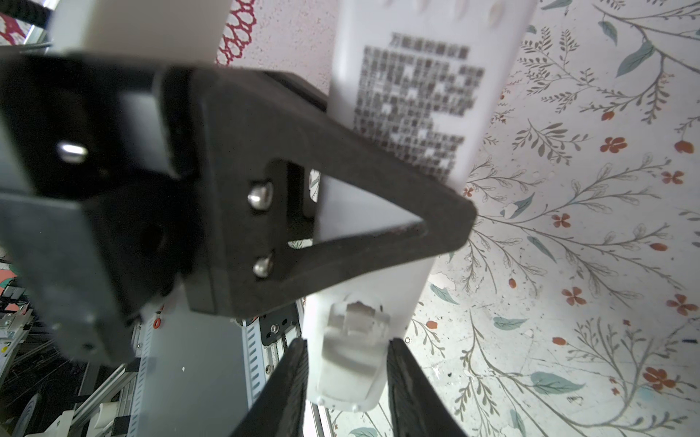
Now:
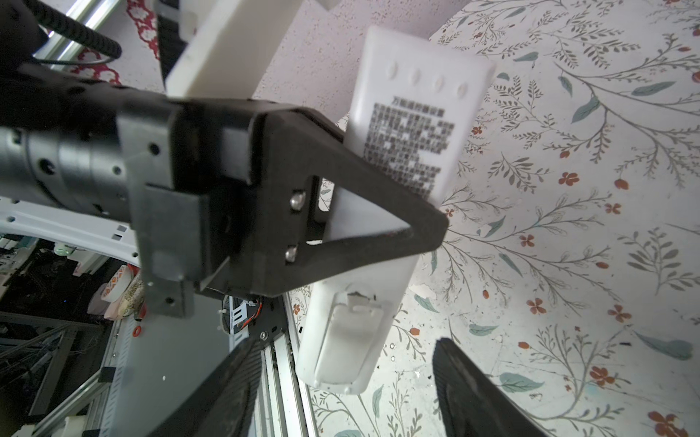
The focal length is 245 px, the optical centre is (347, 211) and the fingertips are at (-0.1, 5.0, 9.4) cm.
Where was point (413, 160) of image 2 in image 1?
[424, 128]
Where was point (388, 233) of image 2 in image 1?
[394, 231]
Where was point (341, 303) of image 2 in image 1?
[340, 315]
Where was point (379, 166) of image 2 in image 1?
[377, 140]
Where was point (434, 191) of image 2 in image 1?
[455, 170]
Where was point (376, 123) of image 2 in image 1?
[369, 77]
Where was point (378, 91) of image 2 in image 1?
[369, 28]
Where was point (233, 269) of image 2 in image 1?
[190, 290]
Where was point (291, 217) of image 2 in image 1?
[253, 219]
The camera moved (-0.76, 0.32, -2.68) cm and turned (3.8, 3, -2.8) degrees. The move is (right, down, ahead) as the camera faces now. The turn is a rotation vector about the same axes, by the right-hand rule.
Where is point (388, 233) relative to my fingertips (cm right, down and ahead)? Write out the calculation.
Same point in image 1: (394, 231)
Lens distortion: small
Corrected for the turn = (394, 231) rotated by (-3.8, -3, 2.8) degrees = (380, 249)
Parallax in y = 249 − 233 = 16 px
Pixels from centre = 249 − 211 = 38 px
Depth = (focal length × move down − pixels from centre × move ahead) ÷ parallax = (245 × 0.32 − 38 × (-2.68)) ÷ 16 = (78.4 − (-101.84)) ÷ 16 = 180.24 ÷ 16 = 11.3 cm
Right of the camera = (x − centre x) × depth ÷ focal length = (388 − 347) × 11.3 ÷ 245 = 1.9 cm
Down from the camera = (y − centre y) × depth ÷ focal length = (233 − 211) × 11.3 ÷ 245 = 1.0 cm
Offset = (right, down, depth) − fingertips = (1.9, 1.0, 11.3) − (-0.1, 5.0, 9.4) = (2.0, -4.0, 1.9) cm
If I closed now, would that point be between the fingertips? no
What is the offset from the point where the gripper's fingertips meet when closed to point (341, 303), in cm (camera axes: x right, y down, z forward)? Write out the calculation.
Same point in image 1: (340, 315)
Lens distortion: small
Corrected for the turn = (340, 315) rotated by (-3.8, -3, 2.8) degrees = (321, 334)
Parallax in y = 334 − 303 = 31 px
Pixels from centre = 334 − 211 = 123 px
Depth = (focal length × move down − pixels from centre × move ahead) ÷ parallax = (245 × 0.32 − 123 × (-2.68)) ÷ 31 = (78.4 − (-329.64)) ÷ 31 = 408.04 ÷ 31 = 13.2 cm
Right of the camera ≈ -0.3 cm
Down from the camera ≈ 4.6 cm
Offset = (right, down, depth) − fingertips = (-0.3, 4.6, 13.2) − (-0.1, 5.0, 9.4) = (-0.2, -0.4, 3.8) cm
If I closed now, would that point be between the fingertips? no
